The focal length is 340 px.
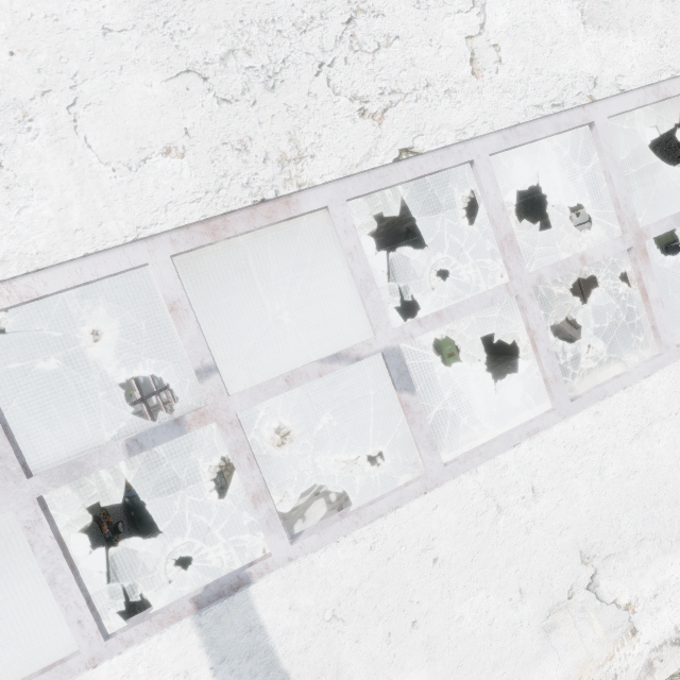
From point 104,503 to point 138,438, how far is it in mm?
6210

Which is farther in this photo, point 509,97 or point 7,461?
point 509,97

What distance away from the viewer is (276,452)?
40.9 ft

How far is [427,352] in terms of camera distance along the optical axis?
9.72 m

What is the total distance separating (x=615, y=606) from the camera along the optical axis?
305cm

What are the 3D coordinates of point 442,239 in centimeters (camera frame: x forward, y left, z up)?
(2253, -679, 665)

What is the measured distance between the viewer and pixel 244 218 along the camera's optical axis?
2418 mm

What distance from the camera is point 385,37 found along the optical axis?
259 centimetres

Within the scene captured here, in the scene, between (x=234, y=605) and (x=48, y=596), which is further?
(x=48, y=596)

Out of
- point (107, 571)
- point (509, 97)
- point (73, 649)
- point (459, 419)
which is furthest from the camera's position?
point (459, 419)

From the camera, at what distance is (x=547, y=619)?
2.91m

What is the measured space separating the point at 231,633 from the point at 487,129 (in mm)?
4267

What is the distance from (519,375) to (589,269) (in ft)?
13.1

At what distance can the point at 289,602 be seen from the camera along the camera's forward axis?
2.45 meters

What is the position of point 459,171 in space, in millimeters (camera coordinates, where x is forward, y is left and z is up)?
(10617, -3733, 5259)

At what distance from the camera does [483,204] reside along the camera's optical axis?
287 centimetres

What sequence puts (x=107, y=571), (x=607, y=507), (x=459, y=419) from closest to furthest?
1. (x=607, y=507)
2. (x=107, y=571)
3. (x=459, y=419)

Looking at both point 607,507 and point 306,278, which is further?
point 306,278

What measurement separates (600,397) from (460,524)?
171 centimetres

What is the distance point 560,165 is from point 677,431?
1760cm

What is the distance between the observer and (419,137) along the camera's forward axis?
265 centimetres

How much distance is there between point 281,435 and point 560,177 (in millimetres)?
21890

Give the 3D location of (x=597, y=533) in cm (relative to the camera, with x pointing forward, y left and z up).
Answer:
(301, -228, -172)
